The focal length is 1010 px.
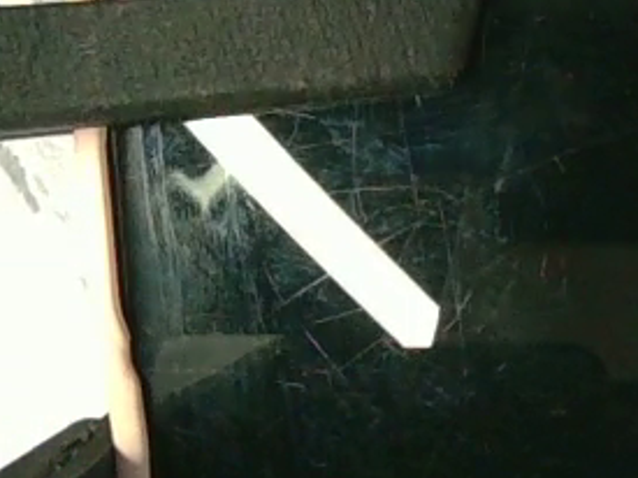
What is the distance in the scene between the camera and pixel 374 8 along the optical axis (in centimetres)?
8.3

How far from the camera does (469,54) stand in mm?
85

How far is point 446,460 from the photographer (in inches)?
3.49

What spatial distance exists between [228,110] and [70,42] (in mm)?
13

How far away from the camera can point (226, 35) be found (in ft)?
0.276

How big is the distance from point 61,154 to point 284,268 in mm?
516

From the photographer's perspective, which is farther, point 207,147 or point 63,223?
point 63,223

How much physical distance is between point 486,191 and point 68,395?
0.565m

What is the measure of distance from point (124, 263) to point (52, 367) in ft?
1.825

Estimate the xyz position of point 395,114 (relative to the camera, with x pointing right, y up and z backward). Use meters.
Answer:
(0.007, 0.011, -0.088)

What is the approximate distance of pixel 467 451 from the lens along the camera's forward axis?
88mm

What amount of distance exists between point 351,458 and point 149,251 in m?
0.025

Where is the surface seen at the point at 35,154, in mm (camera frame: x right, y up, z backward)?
(-159, 51, -625)

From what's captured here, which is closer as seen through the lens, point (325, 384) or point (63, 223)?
point (325, 384)

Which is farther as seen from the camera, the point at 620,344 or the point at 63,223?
the point at 63,223

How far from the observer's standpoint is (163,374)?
0.309 feet

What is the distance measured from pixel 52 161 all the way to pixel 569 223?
0.549m

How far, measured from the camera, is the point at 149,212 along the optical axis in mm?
94

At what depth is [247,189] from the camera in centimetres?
9.1

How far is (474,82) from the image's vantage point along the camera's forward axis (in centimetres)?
8.7

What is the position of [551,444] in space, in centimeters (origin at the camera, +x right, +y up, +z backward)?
(2.0, -1.8, -8.6)
